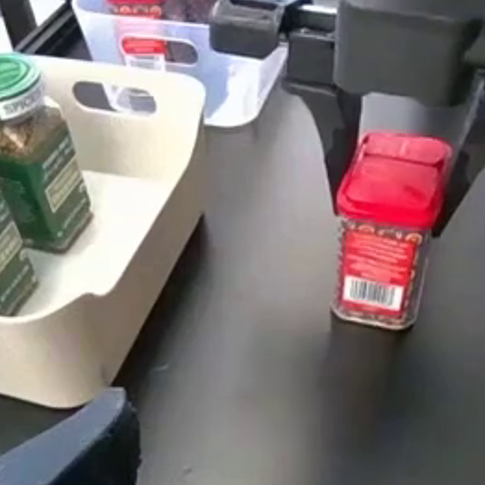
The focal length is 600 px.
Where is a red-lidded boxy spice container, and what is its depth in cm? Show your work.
Pixel: (395, 180)
Edge pixels: (362, 322), (405, 136)
Apparent size = sqrt((405 - 362)**2 + (322 - 136)**2) = 191 px
Actual size ~ 9.8 cm
Distance from the camera = focal length * actual size / apparent size = 600 * 9.8 / 191 = 30.8 cm
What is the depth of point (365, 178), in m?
0.285
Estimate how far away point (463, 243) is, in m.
0.377
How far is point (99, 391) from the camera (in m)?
0.302
